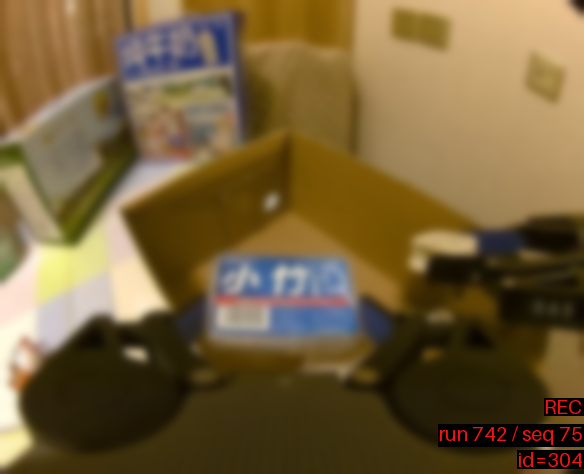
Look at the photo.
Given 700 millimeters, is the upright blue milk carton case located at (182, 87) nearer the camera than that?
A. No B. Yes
B.
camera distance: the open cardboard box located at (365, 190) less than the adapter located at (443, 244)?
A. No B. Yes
A.
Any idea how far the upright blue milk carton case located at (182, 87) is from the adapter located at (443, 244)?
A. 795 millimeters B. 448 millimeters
B.
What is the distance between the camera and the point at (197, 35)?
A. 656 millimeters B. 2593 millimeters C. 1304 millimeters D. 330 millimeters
D.
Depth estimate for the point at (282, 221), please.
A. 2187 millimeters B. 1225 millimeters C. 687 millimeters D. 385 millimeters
D.
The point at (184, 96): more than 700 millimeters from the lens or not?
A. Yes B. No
B.
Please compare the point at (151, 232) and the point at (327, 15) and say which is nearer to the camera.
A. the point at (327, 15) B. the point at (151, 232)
B.
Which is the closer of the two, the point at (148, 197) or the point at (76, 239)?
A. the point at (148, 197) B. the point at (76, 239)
A.
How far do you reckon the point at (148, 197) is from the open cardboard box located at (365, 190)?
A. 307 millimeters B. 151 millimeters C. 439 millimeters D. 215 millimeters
D.
